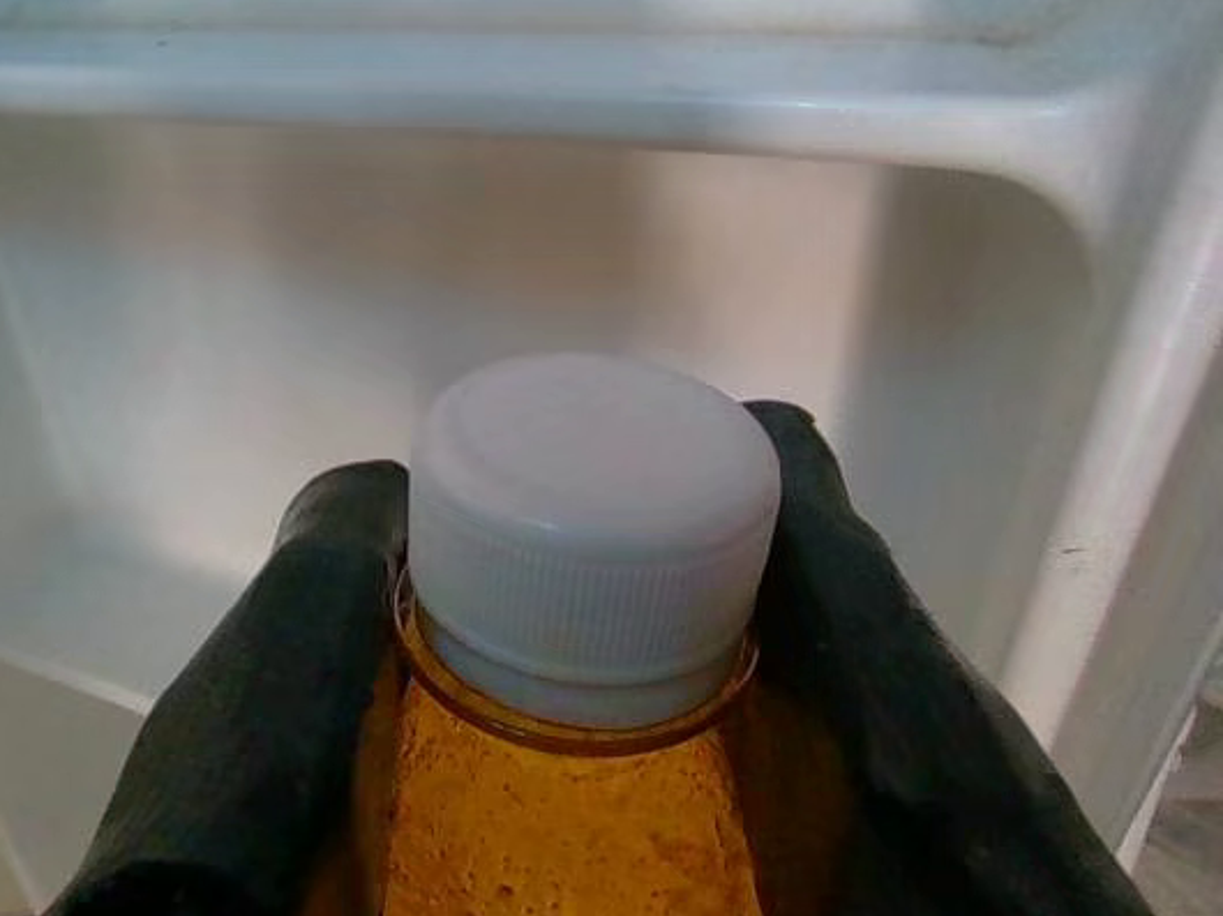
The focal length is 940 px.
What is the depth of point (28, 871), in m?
0.384
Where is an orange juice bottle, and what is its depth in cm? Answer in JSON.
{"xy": [594, 504], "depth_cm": 6.3}
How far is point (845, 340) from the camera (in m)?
0.195
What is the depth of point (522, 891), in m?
0.077
